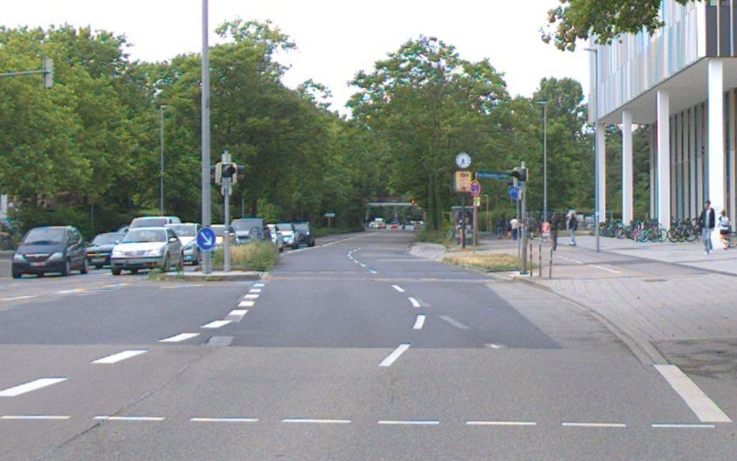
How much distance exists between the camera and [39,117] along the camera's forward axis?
70.4 m

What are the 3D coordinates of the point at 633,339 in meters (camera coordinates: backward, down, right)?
(-18.90, 1.42, 3.58)

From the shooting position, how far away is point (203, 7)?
39.3 meters

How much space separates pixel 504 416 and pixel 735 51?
52692mm

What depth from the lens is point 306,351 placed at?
55.7 ft

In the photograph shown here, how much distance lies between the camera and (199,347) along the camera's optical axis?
696 inches

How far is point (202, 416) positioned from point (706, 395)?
4.49 meters

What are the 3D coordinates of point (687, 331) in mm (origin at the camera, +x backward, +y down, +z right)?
(-19227, 1338, 4415)

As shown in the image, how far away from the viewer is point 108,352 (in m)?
17.1

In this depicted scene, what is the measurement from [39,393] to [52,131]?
6205 centimetres

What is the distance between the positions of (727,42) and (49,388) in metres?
51.8

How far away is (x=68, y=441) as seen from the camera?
10015mm

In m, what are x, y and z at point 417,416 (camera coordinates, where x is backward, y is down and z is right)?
(-11.35, 1.41, 0.40)

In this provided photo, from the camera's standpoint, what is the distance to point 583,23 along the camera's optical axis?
17968mm

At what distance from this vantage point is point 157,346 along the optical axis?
1785 cm

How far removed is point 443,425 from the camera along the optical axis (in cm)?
1073

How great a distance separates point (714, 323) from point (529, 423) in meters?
10.4

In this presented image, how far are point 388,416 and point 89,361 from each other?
5437 millimetres
